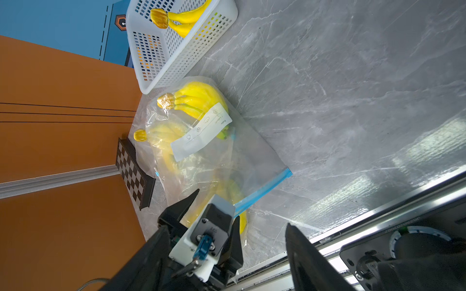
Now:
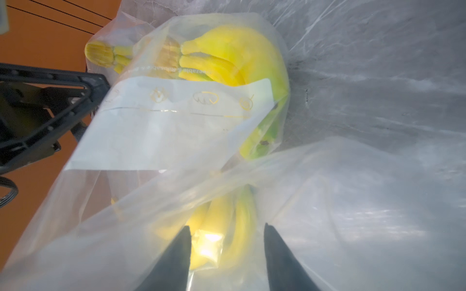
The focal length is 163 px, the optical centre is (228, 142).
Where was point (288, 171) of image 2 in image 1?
[251, 166]
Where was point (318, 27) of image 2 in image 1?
[242, 99]
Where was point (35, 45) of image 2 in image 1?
[86, 140]
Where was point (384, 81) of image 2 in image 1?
[270, 114]
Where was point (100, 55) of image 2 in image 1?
[141, 136]
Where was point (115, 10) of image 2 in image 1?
[135, 105]
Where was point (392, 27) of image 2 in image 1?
[265, 95]
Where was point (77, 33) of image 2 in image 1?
[112, 125]
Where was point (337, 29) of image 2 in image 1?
[249, 98]
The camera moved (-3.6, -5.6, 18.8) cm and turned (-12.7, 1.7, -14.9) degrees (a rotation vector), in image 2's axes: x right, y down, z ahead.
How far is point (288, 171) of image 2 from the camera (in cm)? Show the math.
Same point in image 1: (251, 166)
Lens distortion: small
With the camera's turn undone = (251, 166) rotated by (12.7, -1.7, 14.9) degrees = (244, 134)
Shift in x = 244 - 288 = -44 px
Pixels from centre = 244 - 228 = 16 px
Depth = (focal length * move right - pixels from centre * move ahead) / shift = (163 * (-3.6) - 16 * 18.8) / (-44) = (-586.8 - 300.8) / (-44) = -887.6 / (-44) = 20.2 cm
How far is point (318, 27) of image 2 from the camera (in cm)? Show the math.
Same point in image 1: (242, 99)
Lens distortion: small, but non-square pixels can throw off triangulation
Depth by eye ~ 16.6 cm
